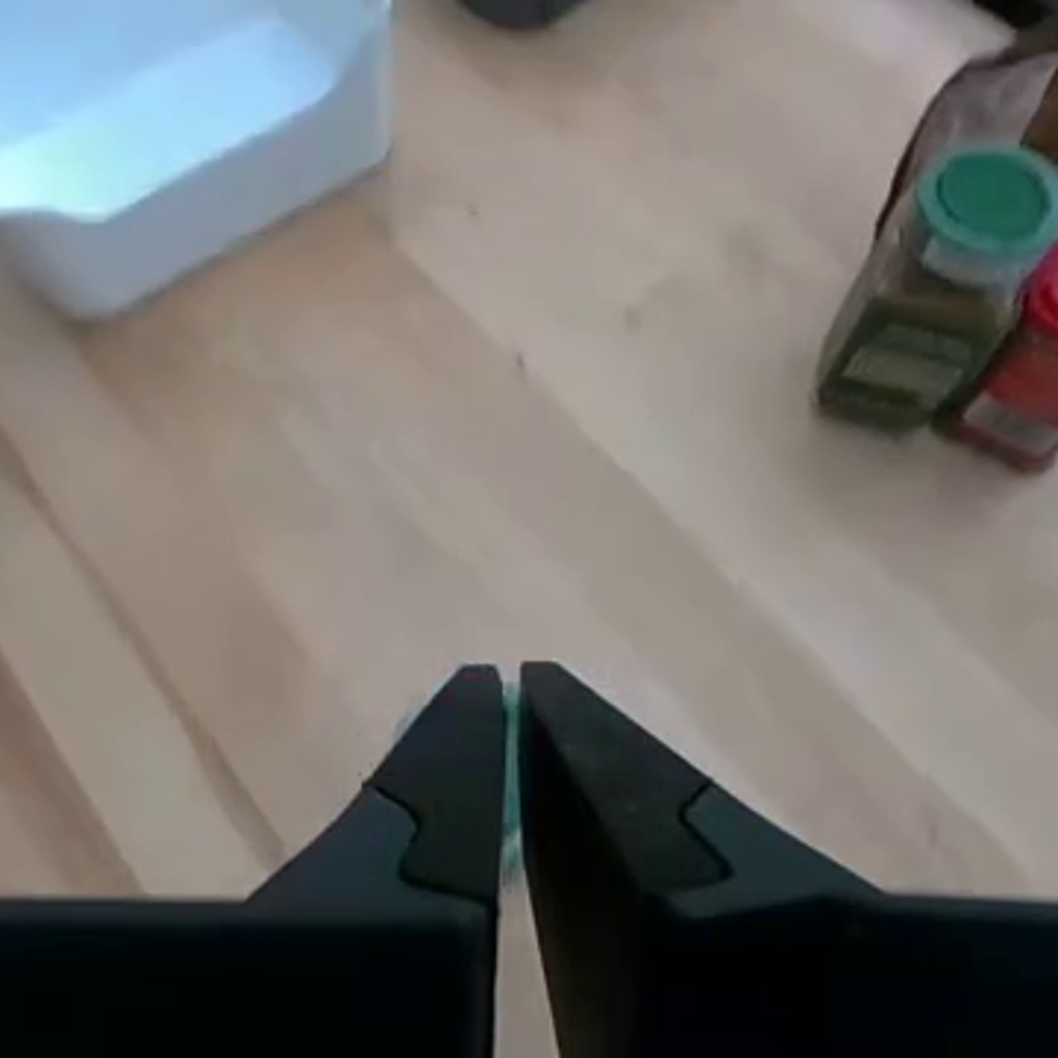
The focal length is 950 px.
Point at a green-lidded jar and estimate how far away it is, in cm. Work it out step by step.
Pixel: (927, 318)
Edge pixels: (867, 422), (1020, 147)
Size in the image = sqrt((1020 - 867)^2 + (422 - 147)^2) = 315 px
True size ≈ 10.6 cm
Distance from the camera = focal length * true size / size in the image = 950 * 10.6 / 315 = 32.0 cm
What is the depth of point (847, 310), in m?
0.360
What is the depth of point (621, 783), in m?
0.074
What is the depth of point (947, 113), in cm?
30.8
